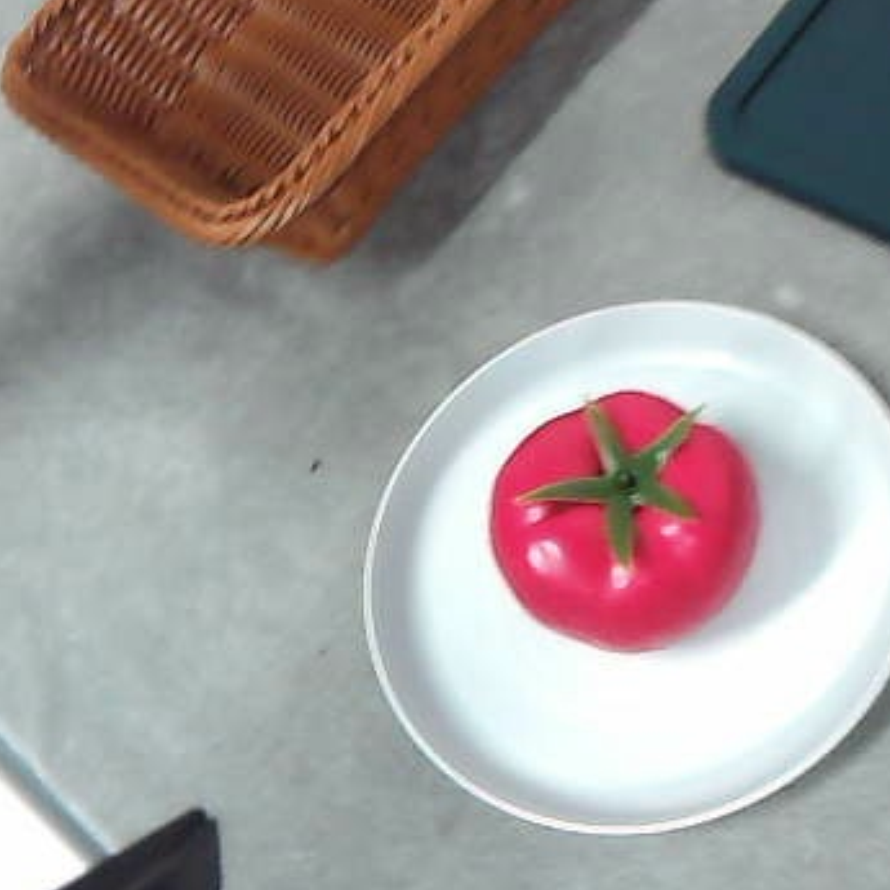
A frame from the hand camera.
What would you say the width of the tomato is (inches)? about 3.1 inches
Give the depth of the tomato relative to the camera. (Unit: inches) about 13.0 inches
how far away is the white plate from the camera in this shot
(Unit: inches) about 14.7 inches
